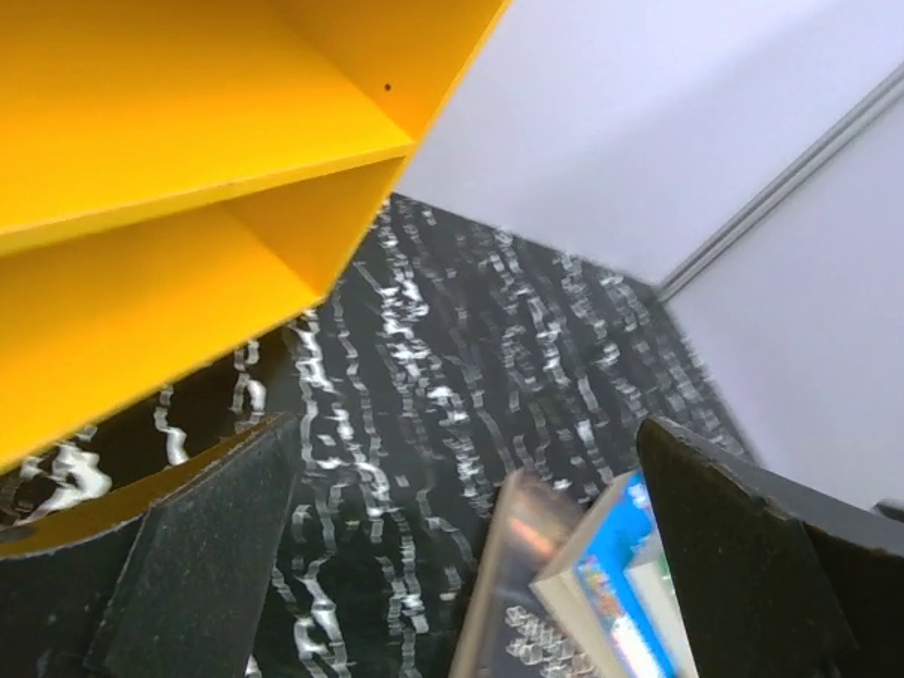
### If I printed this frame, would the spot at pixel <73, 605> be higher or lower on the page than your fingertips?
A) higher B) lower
B

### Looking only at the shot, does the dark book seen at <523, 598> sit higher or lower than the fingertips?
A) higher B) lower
B

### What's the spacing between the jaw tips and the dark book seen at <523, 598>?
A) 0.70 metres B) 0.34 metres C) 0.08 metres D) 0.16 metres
B

